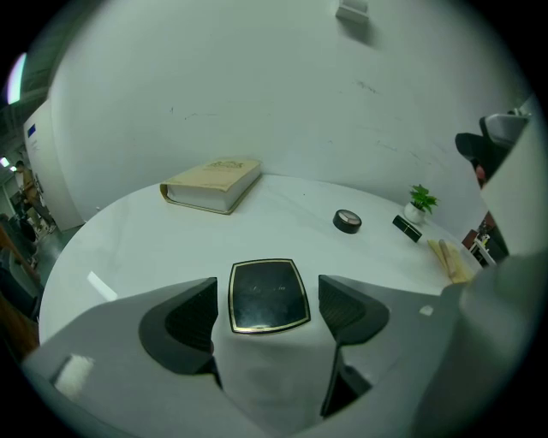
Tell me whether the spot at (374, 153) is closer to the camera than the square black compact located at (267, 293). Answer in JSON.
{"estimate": false}
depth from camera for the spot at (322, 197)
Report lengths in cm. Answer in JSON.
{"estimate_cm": 30.6}
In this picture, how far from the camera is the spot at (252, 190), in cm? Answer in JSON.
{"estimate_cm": 30.4}
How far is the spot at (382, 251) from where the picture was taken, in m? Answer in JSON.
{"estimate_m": 0.171}
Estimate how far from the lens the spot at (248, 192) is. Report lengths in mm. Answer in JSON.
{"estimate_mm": 291}
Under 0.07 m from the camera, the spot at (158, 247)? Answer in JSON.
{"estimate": false}
